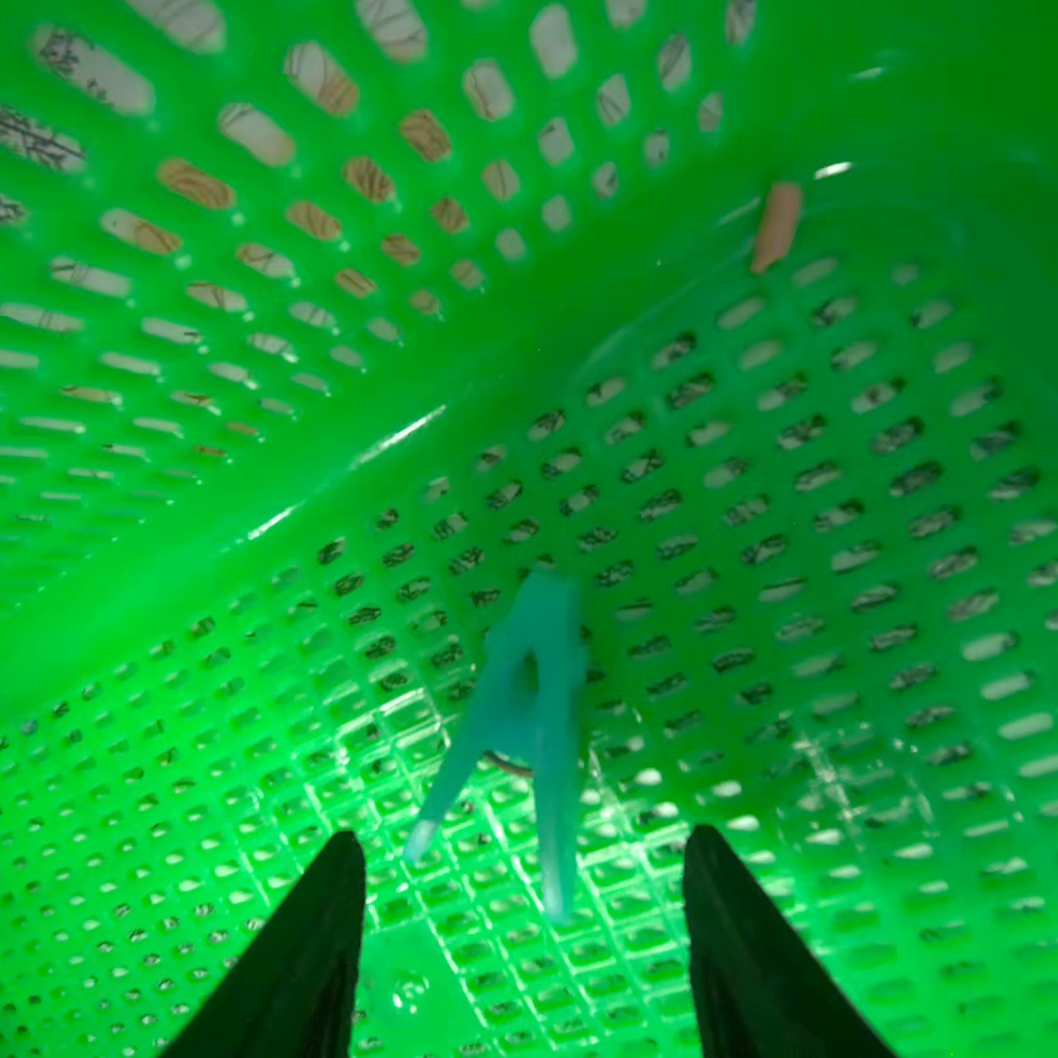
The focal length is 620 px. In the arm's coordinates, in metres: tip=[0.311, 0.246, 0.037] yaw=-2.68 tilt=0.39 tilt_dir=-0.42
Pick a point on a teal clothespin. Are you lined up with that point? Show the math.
Teal clothespin: pixel (522, 723)
Going straight down, the gripper lands at: (540, 804)
Offset right in the picture ≈ -0.004 m
Offset up in the picture ≈ 0.011 m
Picture right, in the arm's axes = (cos(yaw), sin(yaw)) = (cos(-2.68), sin(-2.68)) = (-0.895, -0.445)
Picture up, in the arm's axes = (-sin(yaw), cos(yaw)) = (0.445, -0.895)
Move = offset right × picture right + offset up × picture up = -0.004 × (-0.895, -0.445) + 0.011 × (0.445, -0.895) = (0.008, -0.008) m
Target = tip + move = (0.311, 0.246) + (0.008, -0.008) = (0.319, 0.238) m
Length of the move = √(0.008² + (-0.008)²) = 0.011 m
Lined up (within 0.02 m)? 0.011 < 0.02, so yes
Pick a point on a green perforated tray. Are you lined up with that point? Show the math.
Green perforated tray: pixel (191, 313)
Going straight down, the gripper lands at: (540, 804)
Offset right in the picture ≈ -0.042 m
Offset up in the picture ≈ 0.077 m
Picture right, in the arm's axes = (cos(yaw), sin(yaw)) = (cos(-2.68), sin(-2.68)) = (-0.895, -0.445)
Picture up, in the arm's axes = (-sin(yaw), cos(yaw)) = (0.445, -0.895)
Move = offset right × picture right + offset up × picture up = -0.042 × (-0.895, -0.445) + 0.077 × (0.445, -0.895) = (0.072, -0.050) m
Target = tip + move = (0.311, 0.246) + (0.072, -0.050) = (0.383, 0.196) m
Length of the move = √(0.072² + (-0.050)²) = 0.088 m
Lined up (within 0.02 m)? 0.088 ≥ 0.02, so no
